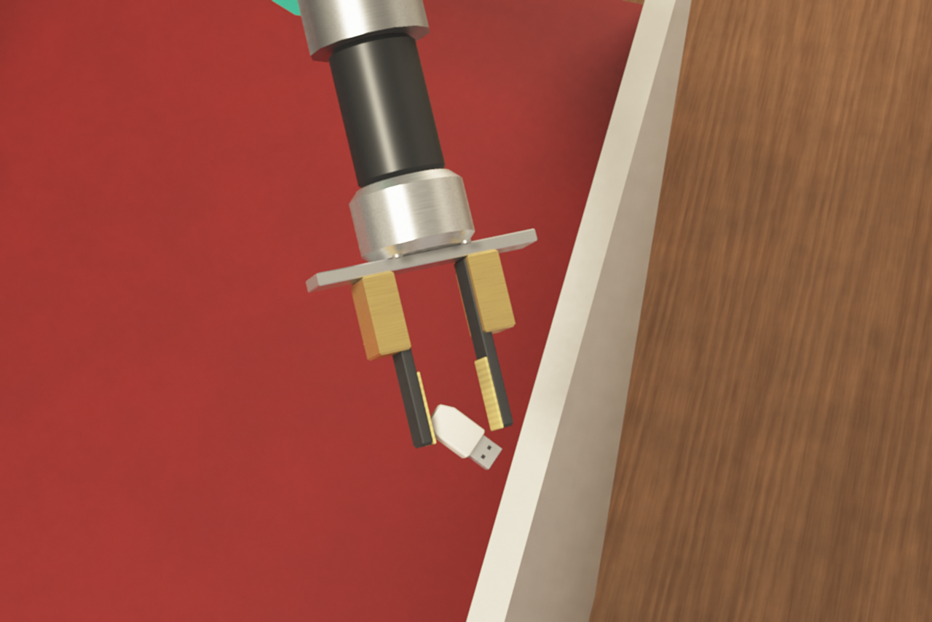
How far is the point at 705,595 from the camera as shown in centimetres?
247.7

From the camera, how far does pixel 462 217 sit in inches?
42.37

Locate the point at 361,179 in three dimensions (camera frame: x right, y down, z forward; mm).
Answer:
(-49, -62, 1083)

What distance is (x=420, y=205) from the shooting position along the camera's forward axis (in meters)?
1.06

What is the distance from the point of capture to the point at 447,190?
1.07 meters

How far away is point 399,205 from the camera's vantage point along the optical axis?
3.492 ft

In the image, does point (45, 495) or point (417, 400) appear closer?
point (417, 400)

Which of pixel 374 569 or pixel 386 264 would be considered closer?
pixel 386 264

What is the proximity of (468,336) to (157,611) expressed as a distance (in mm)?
290

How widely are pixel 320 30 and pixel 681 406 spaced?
1599mm

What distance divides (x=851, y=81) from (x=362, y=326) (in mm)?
1963

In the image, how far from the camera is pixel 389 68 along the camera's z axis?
1076mm

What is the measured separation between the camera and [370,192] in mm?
1070

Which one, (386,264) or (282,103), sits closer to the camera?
(386,264)

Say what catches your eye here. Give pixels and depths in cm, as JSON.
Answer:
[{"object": "plug", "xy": [463, 436], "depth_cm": 107.9}]

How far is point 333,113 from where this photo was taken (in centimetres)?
167.6

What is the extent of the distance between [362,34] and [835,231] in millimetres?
1793

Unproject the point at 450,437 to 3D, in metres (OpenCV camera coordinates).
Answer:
(-0.007, 0.059, 1.078)
